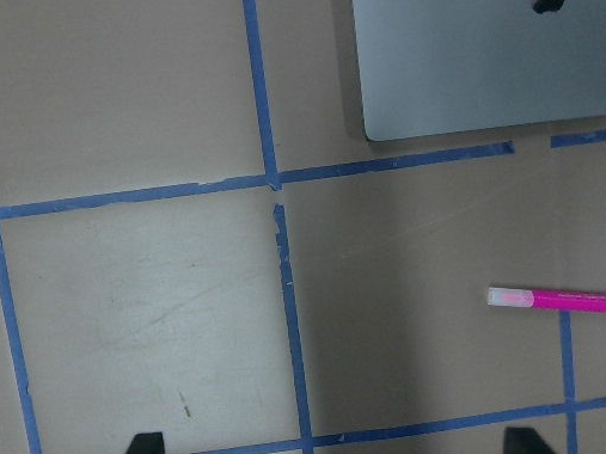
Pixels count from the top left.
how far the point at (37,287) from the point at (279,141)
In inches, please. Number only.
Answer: 9.5
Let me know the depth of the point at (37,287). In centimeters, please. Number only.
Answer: 46.6
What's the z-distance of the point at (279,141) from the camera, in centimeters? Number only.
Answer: 46.2
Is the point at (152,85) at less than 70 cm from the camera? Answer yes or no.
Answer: yes
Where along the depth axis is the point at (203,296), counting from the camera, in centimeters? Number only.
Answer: 47.4
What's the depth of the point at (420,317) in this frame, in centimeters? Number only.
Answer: 48.6
